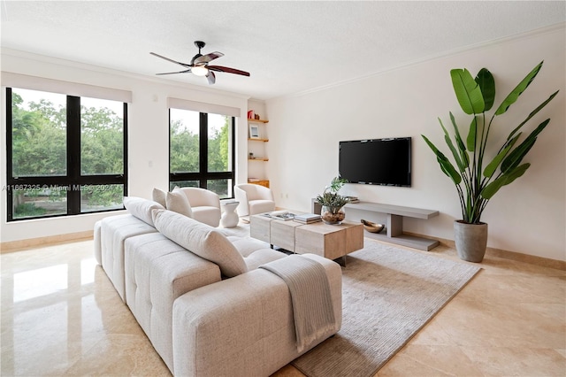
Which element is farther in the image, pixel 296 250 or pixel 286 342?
pixel 296 250

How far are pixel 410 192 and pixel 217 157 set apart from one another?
3.78 metres

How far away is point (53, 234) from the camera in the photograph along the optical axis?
4211 mm

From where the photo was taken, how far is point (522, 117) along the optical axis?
3426mm

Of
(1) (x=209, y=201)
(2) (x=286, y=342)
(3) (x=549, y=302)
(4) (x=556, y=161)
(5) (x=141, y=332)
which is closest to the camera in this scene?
(2) (x=286, y=342)

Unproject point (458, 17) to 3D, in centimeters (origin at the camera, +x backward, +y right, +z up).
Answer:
(-298, 180, 175)

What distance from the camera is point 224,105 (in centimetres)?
600

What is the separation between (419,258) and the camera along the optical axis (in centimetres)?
354

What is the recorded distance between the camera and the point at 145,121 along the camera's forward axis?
4988 mm

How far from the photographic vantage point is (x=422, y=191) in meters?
4.33

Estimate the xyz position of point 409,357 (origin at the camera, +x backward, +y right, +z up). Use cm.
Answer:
(-176, 77, -102)

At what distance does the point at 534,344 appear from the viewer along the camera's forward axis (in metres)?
1.89

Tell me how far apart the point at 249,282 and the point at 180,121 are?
4727 millimetres

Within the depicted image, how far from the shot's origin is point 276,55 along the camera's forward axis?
399 cm

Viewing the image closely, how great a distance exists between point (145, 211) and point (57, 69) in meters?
3.26

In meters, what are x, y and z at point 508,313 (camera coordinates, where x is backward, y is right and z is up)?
(-2.27, 1.76, -0.98)

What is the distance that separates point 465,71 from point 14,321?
4.64 meters

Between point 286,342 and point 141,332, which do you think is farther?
point 141,332

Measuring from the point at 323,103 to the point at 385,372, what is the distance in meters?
4.88

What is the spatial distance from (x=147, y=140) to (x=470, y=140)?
4.81 m

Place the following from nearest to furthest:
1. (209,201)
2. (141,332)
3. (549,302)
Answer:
(141,332) → (549,302) → (209,201)

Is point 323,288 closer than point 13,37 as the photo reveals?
Yes

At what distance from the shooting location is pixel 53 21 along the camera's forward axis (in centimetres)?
307
